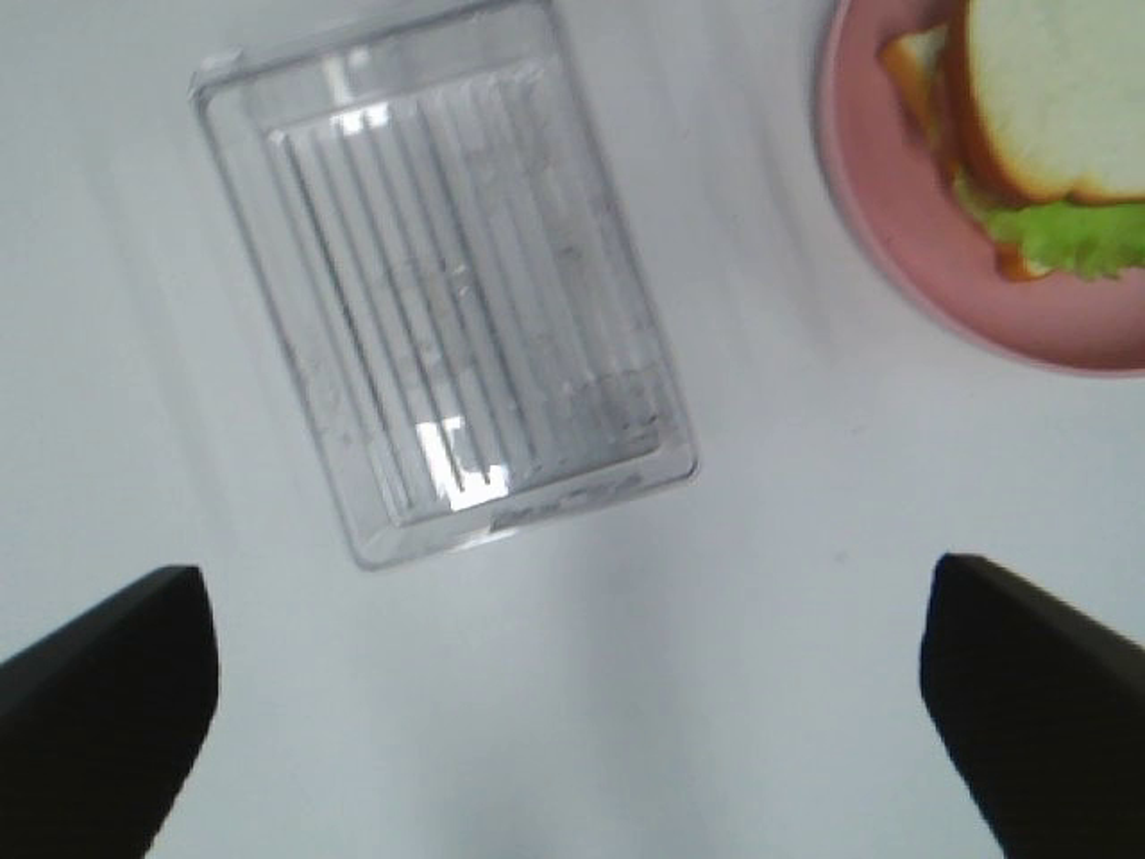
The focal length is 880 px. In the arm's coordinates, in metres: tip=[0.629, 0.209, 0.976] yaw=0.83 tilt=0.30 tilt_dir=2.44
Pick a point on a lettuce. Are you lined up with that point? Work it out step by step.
Lettuce: at (1092, 242)
Spot straight below the gripper: (563, 427)
Offset right in the image ≈ 0.199 m
Offset up in the image ≈ 0.077 m
Image right, in the arm's axes = (cos(yaw), sin(yaw)) = (cos(0.83), sin(0.83)) = (0.675, 0.738)
Image up, in the arm's axes = (-sin(yaw), cos(yaw)) = (-0.738, 0.675)
Move = offset right × image right + offset up × image up = 0.199 × (0.675, 0.738) + 0.077 × (-0.738, 0.675) = (0.077, 0.199) m
Target = tip + move = (0.629, 0.209) + (0.077, 0.199) = (0.706, 0.408) m
Distance to move = √(0.077² + 0.199²) = 0.213 m
Lined up (within 0.02 m)? 0.213 ≥ 0.02, so no
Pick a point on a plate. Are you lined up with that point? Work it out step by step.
Plate: at (1060, 321)
Spot straight below the gripper: (563, 427)
Offset right in the image ≈ 0.198 m
Offset up in the image ≈ 0.047 m
Image right, in the arm's axes = (cos(yaw), sin(yaw)) = (cos(0.83), sin(0.83)) = (0.675, 0.738)
Image up, in the arm's axes = (-sin(yaw), cos(yaw)) = (-0.738, 0.675)
Move = offset right × image right + offset up × image up = 0.198 × (0.675, 0.738) + 0.047 × (-0.738, 0.675) = (0.099, 0.178) m
Target = tip + move = (0.629, 0.209) + (0.099, 0.178) = (0.728, 0.387) m
Distance to move = √(0.099² + 0.178²) = 0.204 m
Lined up (within 0.02 m)? 0.204 ≥ 0.02, so no
